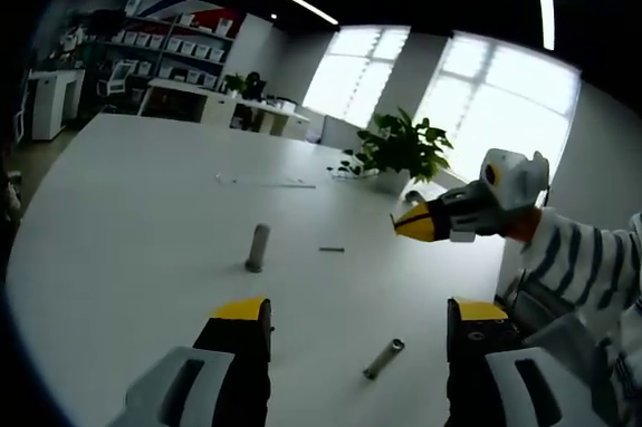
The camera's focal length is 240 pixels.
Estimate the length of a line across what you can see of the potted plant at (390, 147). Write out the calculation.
Real span ≈ 38.4 cm
Edges: (358, 133), (438, 169)
Span in the image = √((438 - 358)² + (169 - 133)²) = 88 px
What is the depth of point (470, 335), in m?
0.073
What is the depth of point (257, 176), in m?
0.586
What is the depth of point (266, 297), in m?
0.258
